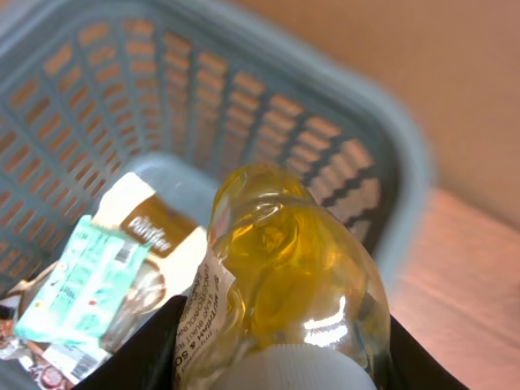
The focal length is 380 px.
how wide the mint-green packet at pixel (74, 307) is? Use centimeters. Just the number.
7.2

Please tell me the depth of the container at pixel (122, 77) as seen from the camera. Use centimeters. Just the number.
34.7

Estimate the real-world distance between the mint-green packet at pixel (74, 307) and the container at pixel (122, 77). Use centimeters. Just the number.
22.1

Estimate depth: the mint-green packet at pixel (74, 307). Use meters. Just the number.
0.351

